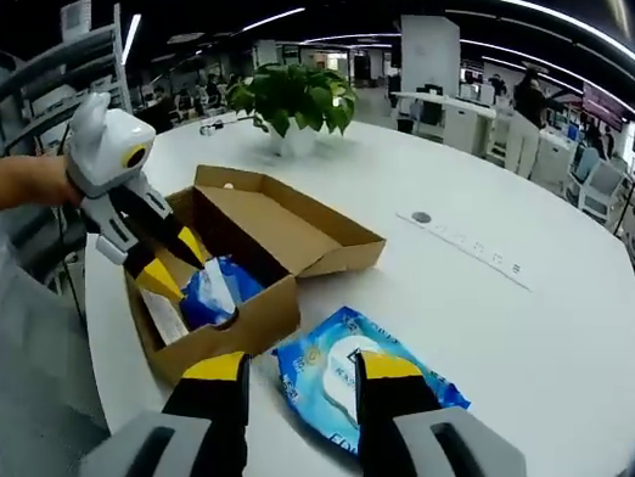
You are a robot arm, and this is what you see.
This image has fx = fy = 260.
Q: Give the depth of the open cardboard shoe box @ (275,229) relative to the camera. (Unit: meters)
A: about 0.338 m
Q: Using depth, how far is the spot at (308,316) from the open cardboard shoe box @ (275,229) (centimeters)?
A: about 12.2 cm
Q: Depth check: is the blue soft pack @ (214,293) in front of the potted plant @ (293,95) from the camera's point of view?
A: yes
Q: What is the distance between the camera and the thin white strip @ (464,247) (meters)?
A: about 0.397 m
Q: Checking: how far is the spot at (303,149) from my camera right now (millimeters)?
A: about 738 mm
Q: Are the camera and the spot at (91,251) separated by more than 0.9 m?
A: no
